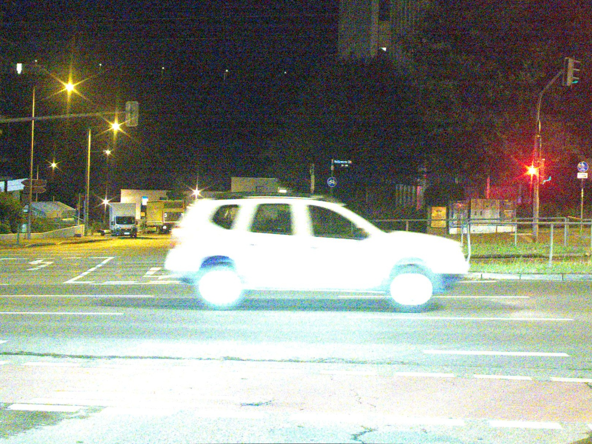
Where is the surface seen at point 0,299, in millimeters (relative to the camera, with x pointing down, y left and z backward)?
(1216, 4632, -19893)

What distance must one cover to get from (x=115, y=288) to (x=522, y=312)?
791 centimetres

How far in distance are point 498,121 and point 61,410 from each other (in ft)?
142

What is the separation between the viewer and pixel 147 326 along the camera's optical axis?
1562cm

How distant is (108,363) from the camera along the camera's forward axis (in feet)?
40.1

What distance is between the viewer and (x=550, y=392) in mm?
10894

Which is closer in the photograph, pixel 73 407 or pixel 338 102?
pixel 73 407

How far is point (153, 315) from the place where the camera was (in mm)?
17193

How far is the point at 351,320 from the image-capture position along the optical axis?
16.7m

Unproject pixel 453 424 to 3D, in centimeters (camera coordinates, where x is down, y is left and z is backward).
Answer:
(146, -114, -920)

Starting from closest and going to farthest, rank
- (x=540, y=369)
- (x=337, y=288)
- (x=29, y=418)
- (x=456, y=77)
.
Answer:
1. (x=29, y=418)
2. (x=540, y=369)
3. (x=337, y=288)
4. (x=456, y=77)

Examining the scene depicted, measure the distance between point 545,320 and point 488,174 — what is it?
3465 cm

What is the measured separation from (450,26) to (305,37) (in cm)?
2452

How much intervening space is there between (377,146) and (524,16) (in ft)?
30.6

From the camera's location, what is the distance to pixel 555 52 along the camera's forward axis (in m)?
52.6

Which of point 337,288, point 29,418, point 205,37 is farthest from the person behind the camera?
point 205,37

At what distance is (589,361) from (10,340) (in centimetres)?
619

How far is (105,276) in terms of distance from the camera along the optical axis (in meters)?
26.7

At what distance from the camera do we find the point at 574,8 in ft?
185

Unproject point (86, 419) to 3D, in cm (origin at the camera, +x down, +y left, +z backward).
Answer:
(140, 151, -910)

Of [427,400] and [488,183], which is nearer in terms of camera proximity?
[427,400]

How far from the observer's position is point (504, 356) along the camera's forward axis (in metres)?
13.2
